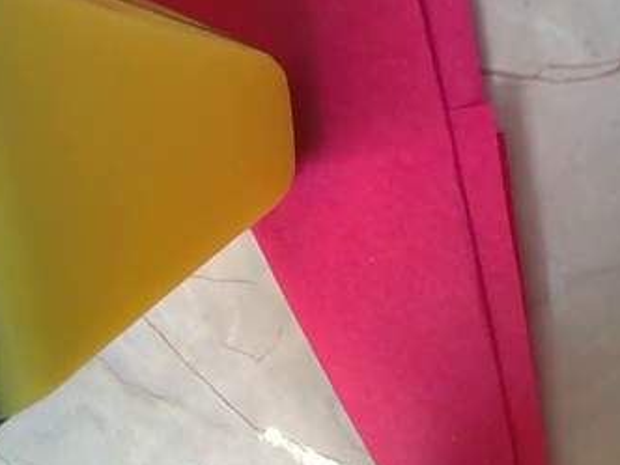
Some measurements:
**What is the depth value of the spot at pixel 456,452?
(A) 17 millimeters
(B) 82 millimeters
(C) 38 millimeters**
(B)

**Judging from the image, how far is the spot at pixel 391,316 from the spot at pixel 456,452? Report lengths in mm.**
18 millimeters

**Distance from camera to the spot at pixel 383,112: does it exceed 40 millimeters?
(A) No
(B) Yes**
(B)

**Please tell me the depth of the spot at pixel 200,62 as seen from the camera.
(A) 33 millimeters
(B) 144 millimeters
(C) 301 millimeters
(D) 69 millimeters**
(D)

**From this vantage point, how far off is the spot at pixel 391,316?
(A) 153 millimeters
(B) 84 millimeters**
(B)

